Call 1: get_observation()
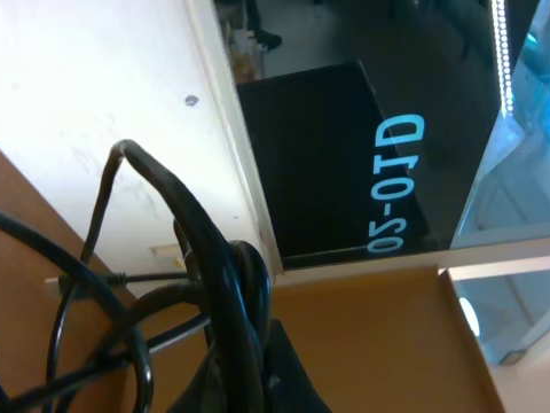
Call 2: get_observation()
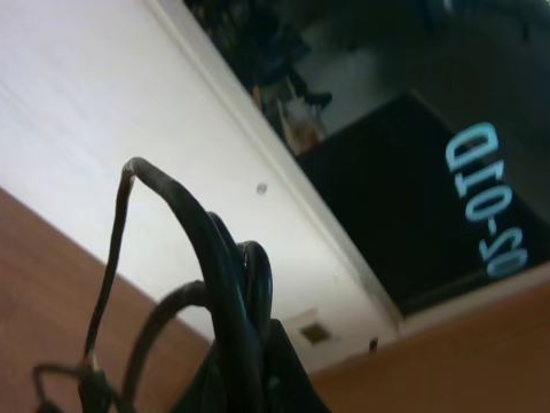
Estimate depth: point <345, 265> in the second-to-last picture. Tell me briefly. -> 0.985 m, roughly.
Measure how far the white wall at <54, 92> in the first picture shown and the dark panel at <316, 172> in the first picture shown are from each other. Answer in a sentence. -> I'd say 0.467 m.
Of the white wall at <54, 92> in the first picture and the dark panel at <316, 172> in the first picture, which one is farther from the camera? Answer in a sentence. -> The farther one is the dark panel.
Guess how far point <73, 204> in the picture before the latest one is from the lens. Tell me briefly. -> Maybe 0.686 m.
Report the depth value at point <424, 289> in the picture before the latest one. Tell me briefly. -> About 0.909 m.
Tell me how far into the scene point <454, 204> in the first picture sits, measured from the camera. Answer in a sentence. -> It's about 0.831 m away.
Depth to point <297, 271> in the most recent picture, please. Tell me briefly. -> Approximately 0.738 m.
